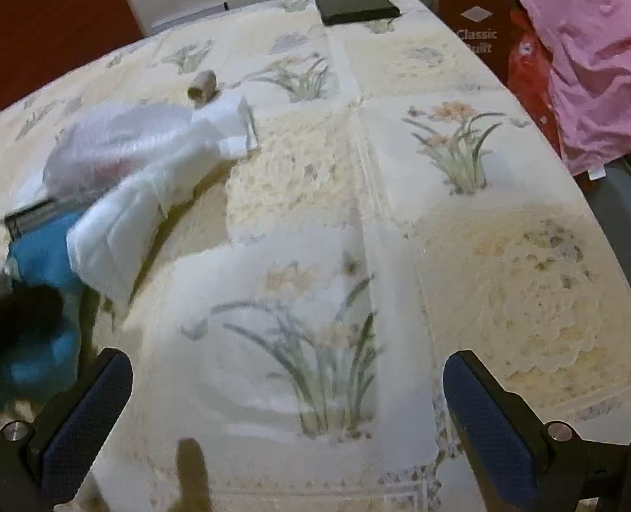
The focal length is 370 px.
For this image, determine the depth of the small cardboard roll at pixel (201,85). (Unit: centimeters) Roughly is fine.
~25 cm
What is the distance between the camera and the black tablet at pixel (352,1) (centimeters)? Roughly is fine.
~32 cm
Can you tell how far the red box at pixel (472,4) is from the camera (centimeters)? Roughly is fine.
~91 cm
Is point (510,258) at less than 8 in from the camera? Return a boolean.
true
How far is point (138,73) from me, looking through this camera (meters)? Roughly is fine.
~0.33 m
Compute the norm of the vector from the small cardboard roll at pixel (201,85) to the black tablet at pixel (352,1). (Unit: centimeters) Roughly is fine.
~20 cm
